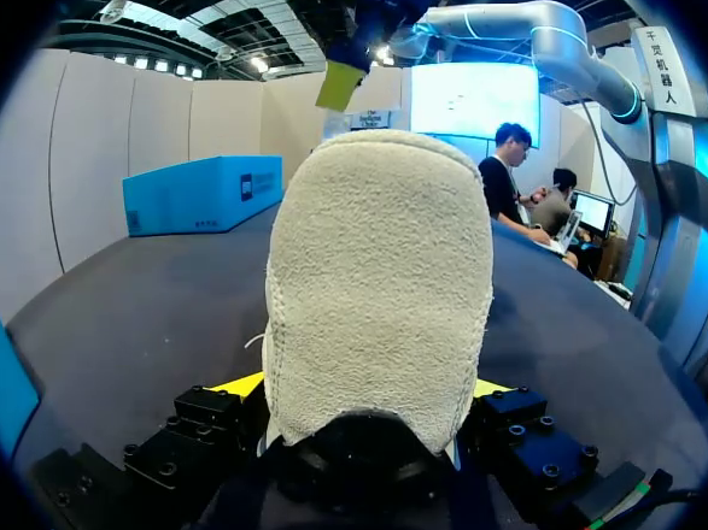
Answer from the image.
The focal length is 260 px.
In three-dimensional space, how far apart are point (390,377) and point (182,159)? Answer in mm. 2740 mm
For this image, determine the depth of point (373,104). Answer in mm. 2031 mm
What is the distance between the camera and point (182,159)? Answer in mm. 1929 mm
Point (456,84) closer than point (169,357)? no
